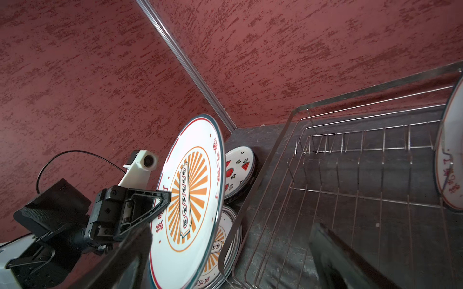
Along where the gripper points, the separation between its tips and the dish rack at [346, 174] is 22 cm.
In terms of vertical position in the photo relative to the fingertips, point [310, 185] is further up.
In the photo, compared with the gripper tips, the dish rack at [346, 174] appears higher.
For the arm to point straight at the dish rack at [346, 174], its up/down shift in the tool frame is 13 cm down.
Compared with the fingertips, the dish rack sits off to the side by 25 cm to the right.
